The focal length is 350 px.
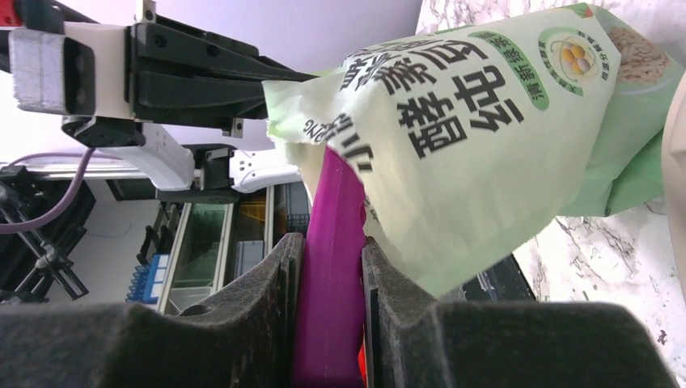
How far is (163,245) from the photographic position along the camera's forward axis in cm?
257.2

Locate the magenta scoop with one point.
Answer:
(333, 186)

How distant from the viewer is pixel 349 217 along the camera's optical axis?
131mm

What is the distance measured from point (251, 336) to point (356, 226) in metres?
0.07

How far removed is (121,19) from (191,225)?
219.7cm

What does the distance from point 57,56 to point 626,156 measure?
0.32m

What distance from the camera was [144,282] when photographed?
7.835 feet

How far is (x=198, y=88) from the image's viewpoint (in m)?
0.24

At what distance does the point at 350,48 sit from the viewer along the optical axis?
711 mm

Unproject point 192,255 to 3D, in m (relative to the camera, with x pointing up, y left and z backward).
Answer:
(-0.423, 1.084, -2.477)

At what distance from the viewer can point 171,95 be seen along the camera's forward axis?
235 mm

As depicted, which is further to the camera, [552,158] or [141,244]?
[141,244]

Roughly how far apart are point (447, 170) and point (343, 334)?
0.08 metres

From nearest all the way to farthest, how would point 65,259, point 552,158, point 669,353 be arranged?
point 552,158
point 669,353
point 65,259

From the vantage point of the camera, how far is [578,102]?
16.9 cm

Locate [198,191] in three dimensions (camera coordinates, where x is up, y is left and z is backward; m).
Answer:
(0.007, 0.235, -0.562)

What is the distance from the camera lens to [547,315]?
3.3 cm

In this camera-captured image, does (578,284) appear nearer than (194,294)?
Yes
